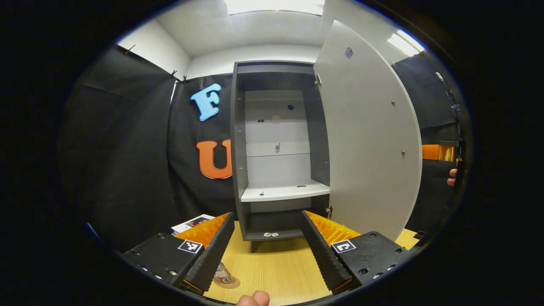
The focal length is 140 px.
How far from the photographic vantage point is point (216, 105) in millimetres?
940

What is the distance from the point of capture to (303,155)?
0.73 metres

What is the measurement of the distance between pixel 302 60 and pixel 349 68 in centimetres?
132.4

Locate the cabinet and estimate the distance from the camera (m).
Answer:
(279, 149), 0.723 m

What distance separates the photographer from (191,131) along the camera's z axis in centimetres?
87.4

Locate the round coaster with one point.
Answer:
(236,283)

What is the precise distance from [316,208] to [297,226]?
16.1 centimetres

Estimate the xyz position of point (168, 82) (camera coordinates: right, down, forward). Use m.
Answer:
(-0.862, -0.685, 0.734)

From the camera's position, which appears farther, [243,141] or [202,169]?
[202,169]

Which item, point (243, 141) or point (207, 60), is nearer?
point (243, 141)

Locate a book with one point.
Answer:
(191, 222)

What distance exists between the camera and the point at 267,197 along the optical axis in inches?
17.10

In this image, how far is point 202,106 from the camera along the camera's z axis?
0.92 metres

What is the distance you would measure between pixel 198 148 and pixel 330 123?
83.3 cm

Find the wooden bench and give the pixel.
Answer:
[276, 271]

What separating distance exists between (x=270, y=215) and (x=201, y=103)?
1035mm

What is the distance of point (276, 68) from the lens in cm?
47.0

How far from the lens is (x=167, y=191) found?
71.2 centimetres

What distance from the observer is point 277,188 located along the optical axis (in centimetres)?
56.8

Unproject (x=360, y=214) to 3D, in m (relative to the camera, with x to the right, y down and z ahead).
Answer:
(0.252, 0.195, 0.286)

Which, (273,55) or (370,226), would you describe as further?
(273,55)
